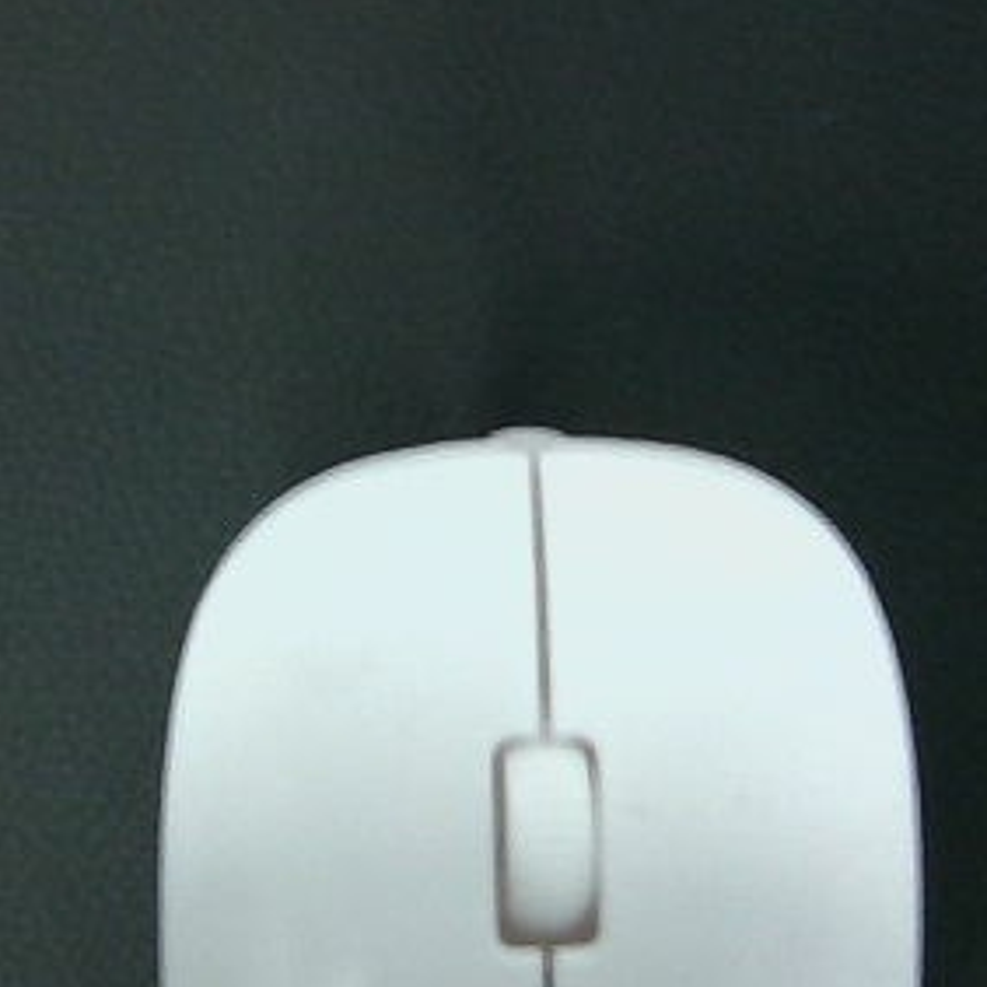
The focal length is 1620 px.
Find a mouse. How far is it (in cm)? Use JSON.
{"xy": [540, 964], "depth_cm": 12.6}
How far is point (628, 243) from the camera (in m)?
0.156
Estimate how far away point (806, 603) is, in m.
0.124
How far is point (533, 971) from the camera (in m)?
0.127
